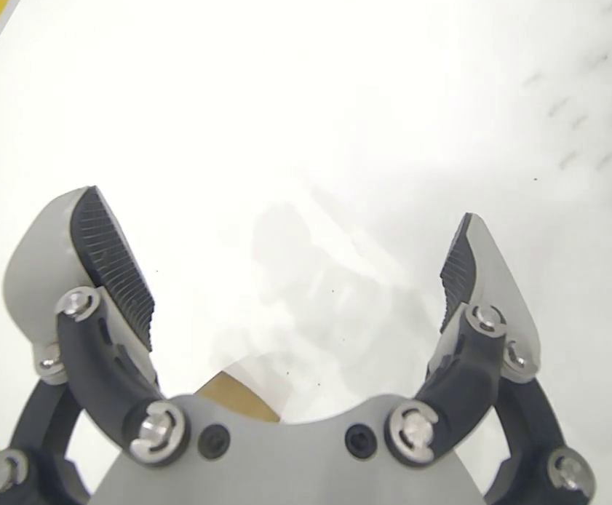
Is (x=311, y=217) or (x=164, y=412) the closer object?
(x=164, y=412)

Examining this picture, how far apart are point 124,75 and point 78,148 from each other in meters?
0.07

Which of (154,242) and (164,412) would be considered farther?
(154,242)

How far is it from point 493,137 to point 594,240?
60 mm

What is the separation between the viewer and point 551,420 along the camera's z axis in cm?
7.9

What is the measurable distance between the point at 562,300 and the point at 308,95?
15.5 centimetres

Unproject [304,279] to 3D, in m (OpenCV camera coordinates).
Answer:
(-0.001, 0.014, 0.196)

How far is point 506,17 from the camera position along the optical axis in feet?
0.47

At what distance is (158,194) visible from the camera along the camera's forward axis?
22.3cm

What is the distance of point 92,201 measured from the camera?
10.1cm

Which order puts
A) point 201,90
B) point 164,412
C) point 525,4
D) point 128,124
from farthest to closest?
point 128,124 > point 201,90 > point 525,4 > point 164,412

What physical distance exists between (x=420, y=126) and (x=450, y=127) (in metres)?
0.01

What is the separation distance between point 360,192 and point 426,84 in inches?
2.39

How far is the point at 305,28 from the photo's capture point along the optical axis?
174mm

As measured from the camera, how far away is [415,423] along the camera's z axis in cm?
6.7

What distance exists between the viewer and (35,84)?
0.26 metres

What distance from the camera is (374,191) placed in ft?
0.57

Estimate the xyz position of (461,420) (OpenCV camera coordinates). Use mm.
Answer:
(30, 32, 71)

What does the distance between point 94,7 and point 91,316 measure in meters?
0.27

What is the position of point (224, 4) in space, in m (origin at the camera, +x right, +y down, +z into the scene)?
(-0.049, -0.150, 0.189)

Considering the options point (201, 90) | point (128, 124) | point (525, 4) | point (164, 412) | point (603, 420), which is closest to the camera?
point (164, 412)

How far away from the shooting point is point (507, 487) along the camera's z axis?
7.4cm

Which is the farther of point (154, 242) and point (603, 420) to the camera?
point (154, 242)
